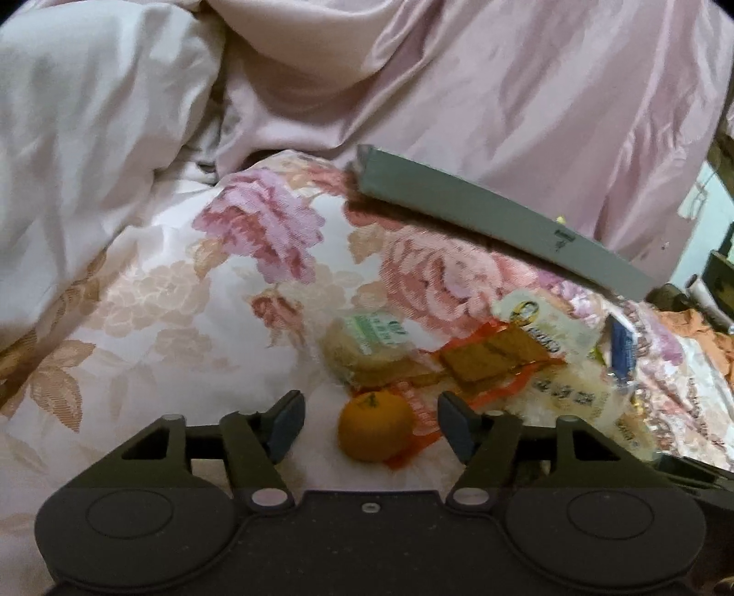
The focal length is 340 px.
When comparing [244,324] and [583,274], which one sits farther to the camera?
[583,274]

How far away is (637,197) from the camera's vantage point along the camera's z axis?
0.55 meters

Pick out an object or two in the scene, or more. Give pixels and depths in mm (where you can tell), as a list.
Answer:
- white quilt (91,137)
- orange wrapper (496,362): 196 mm
- green label (367,344): 188 mm
- small orange (375,429): 138 mm
- flowered bedspread (183,297): 197 mm

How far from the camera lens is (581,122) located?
458 millimetres

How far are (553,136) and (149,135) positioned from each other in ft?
1.92

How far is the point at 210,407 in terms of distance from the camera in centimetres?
14.0

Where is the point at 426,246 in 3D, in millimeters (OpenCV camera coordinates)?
(44, -55, 264)

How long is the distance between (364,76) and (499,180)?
304 millimetres

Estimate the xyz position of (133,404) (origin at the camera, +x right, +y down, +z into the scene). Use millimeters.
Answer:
(-108, 40, 126)

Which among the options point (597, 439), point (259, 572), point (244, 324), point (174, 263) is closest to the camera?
point (259, 572)

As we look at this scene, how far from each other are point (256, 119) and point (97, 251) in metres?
0.22

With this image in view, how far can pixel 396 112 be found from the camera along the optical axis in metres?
0.47

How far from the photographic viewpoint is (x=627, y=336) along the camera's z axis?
0.29 m

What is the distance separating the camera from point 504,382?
0.613ft

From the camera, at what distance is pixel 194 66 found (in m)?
0.20

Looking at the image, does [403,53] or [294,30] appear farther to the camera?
[403,53]

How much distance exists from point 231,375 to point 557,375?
0.18 meters

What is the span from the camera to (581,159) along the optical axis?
0.52 m
